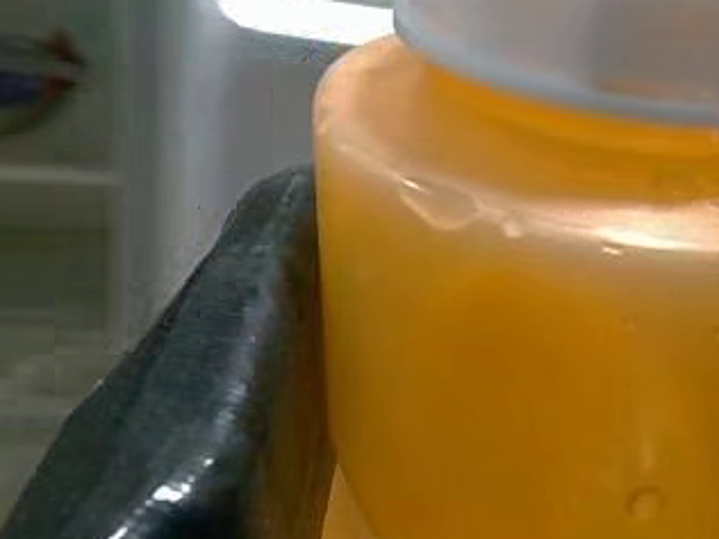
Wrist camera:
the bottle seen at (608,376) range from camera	6.3 cm
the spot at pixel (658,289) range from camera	5.9 cm
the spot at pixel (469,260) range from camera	6.2 cm
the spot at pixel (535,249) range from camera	5.9 cm
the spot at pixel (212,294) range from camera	7.2 cm
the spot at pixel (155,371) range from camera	6.6 cm
